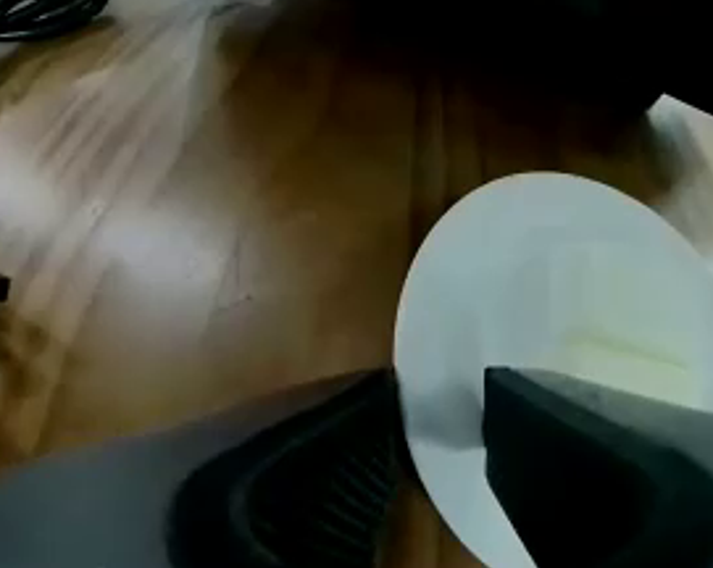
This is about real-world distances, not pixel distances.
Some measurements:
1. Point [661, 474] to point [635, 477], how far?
Approx. 0.2 inches.
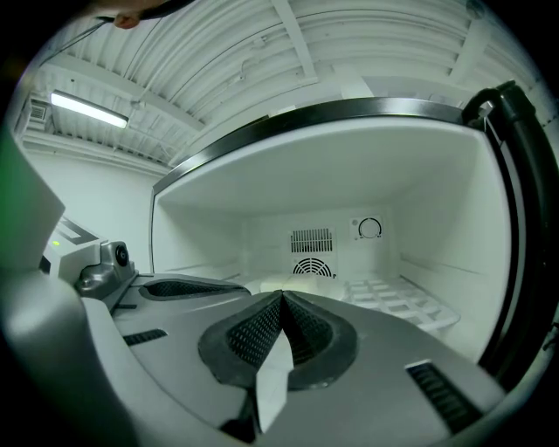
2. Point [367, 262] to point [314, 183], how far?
Approx. 7.8 inches.
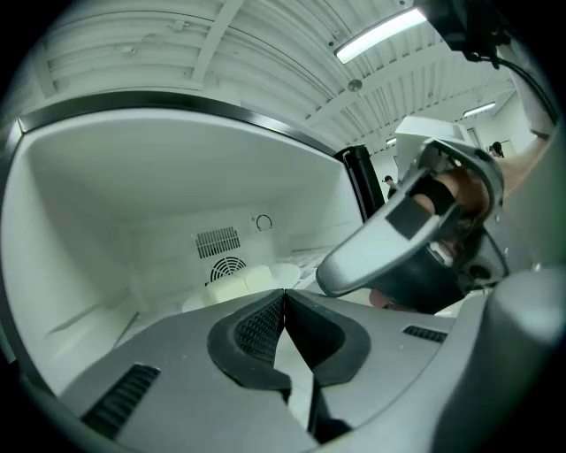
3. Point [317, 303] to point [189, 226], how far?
Approx. 10.2 inches.
